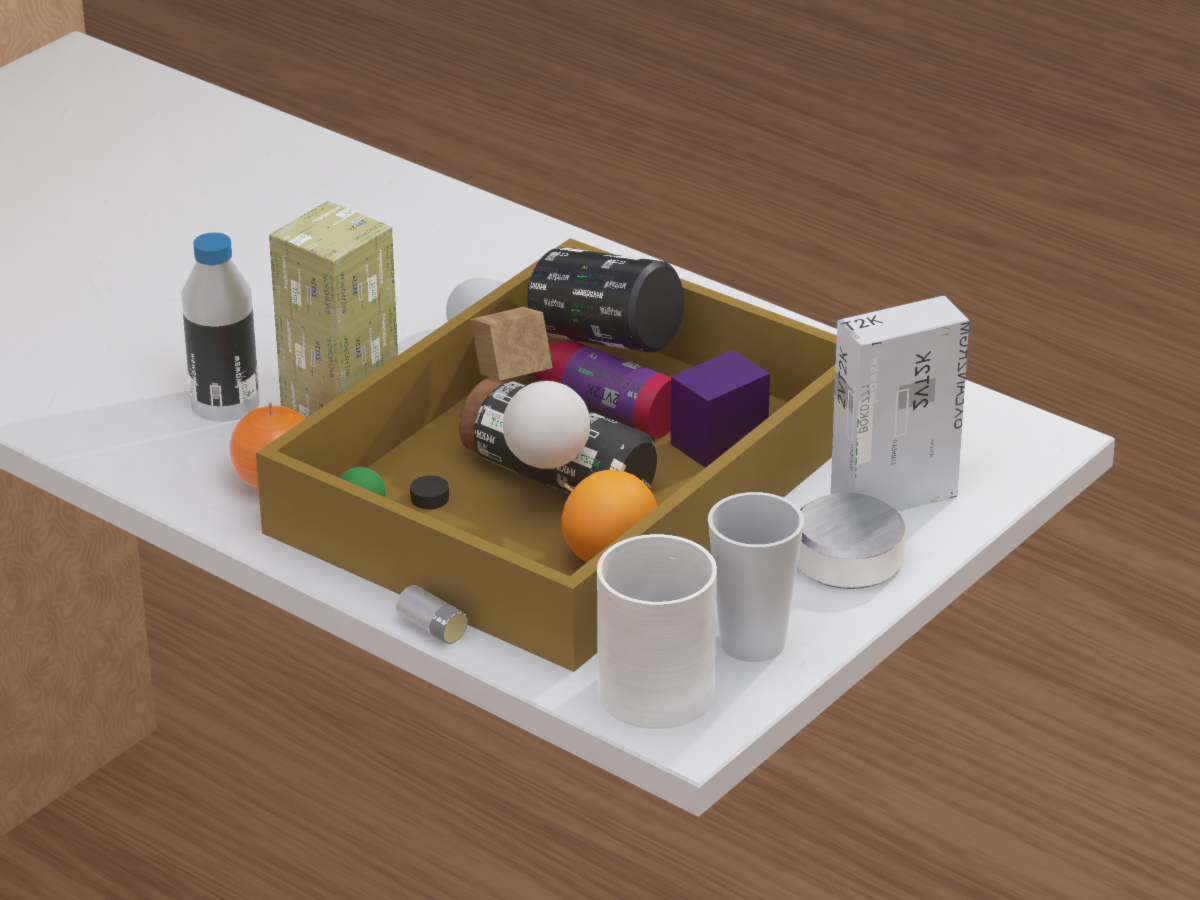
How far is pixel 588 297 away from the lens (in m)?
2.631

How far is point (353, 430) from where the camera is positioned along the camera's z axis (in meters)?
2.579

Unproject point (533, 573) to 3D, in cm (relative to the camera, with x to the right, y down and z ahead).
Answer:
(-4.8, 8.9, 237.1)

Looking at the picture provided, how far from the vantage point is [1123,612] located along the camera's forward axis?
3941 mm

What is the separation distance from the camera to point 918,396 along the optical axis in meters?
2.507

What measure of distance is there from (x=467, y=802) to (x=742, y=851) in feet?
1.029

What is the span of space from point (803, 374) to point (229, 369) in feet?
1.518

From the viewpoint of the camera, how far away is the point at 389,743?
3741 mm

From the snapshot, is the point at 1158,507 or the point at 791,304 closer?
the point at 1158,507

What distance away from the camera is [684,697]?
7.640 ft

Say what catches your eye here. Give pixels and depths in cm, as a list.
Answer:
- box [331,303]: 254.1 cm
- battery [431,614]: 241.6 cm

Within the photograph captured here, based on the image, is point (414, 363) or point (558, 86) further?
point (558, 86)

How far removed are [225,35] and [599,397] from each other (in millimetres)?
2731

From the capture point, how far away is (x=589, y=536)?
2.454m

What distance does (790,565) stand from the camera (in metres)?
2.359

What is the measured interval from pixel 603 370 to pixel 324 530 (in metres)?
0.286

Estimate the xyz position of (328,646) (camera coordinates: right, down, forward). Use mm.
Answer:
(-321, 232, 3894)

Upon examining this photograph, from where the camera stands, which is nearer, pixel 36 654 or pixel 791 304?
pixel 36 654
